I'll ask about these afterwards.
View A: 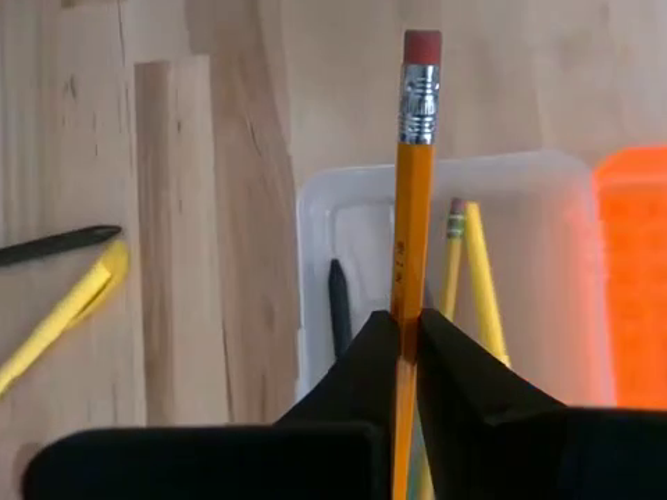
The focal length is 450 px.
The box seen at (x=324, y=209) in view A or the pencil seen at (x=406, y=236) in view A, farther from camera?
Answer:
the box
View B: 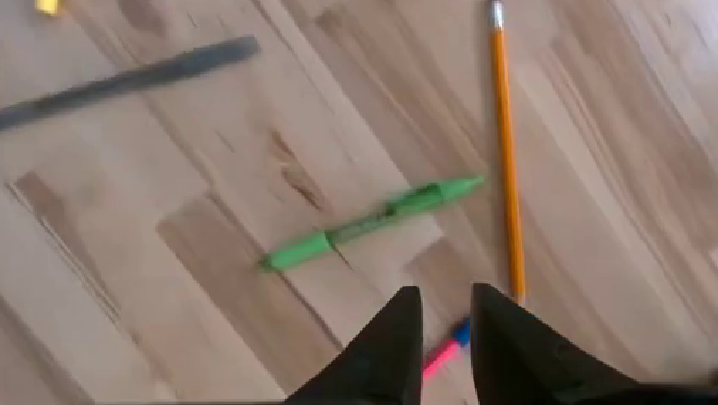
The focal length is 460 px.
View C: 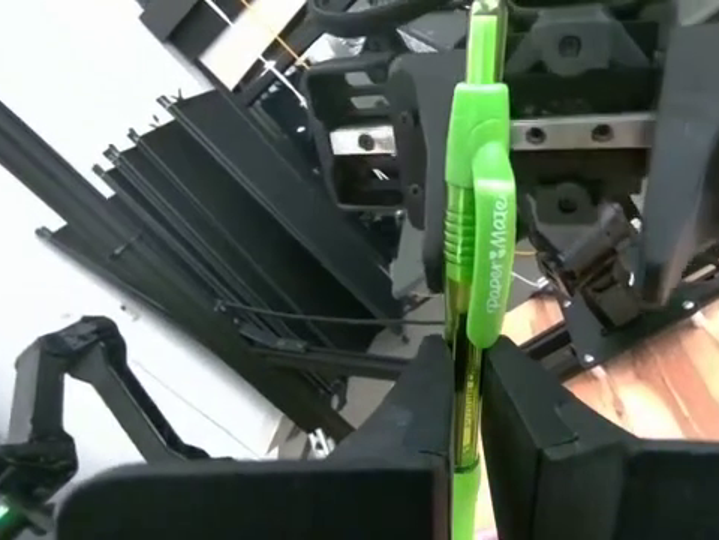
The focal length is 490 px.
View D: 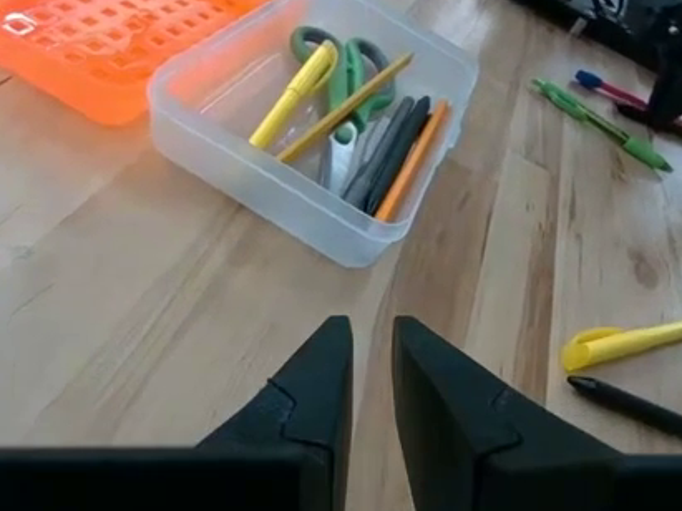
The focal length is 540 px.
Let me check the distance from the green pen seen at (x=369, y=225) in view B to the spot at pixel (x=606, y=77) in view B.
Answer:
around 7in
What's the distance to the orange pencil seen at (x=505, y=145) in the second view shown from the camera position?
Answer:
around 11in
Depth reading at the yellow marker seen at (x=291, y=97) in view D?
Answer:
around 12in
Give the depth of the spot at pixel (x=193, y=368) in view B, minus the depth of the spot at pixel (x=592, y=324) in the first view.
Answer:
3in
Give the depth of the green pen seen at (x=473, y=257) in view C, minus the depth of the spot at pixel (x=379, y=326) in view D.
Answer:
-6in
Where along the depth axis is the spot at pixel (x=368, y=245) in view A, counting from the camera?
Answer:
around 9in
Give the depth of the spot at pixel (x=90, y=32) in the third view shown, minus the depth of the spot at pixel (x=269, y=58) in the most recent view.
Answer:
106in
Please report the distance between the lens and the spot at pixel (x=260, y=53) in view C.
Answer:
around 132in
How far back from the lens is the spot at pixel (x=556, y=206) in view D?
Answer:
around 14in
